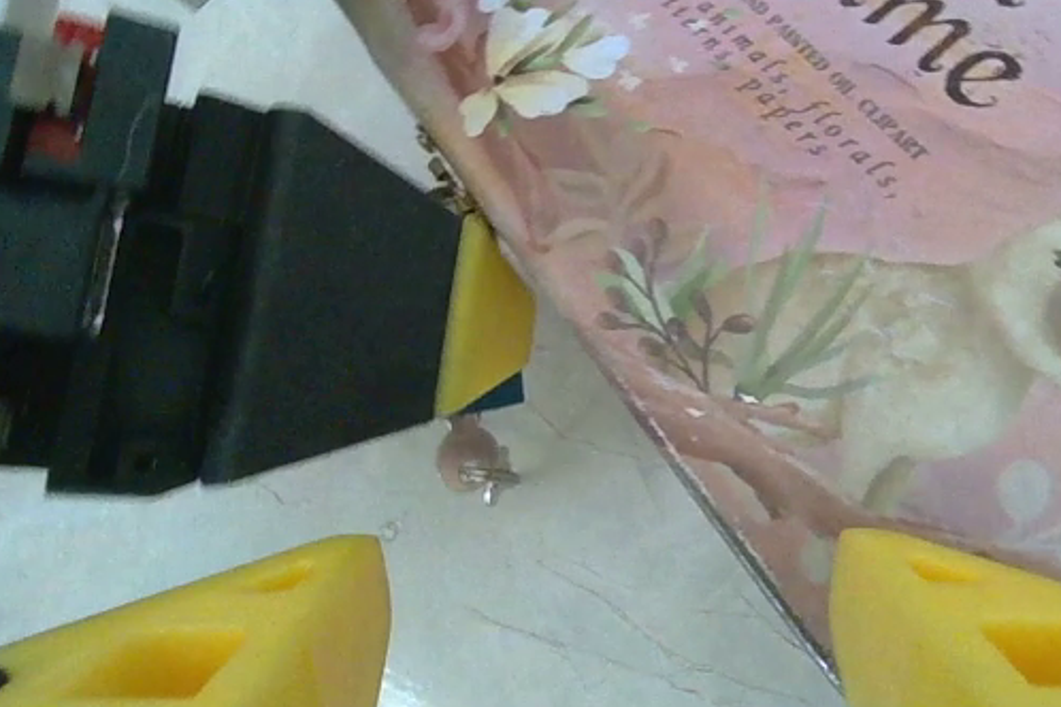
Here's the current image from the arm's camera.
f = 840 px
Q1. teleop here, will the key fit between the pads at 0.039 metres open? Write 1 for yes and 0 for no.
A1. 1

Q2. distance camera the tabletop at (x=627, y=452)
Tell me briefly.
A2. Roughly 0.21 metres from the viewpoint.

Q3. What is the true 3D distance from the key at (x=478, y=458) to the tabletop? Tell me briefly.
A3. Close to 0.04 metres.

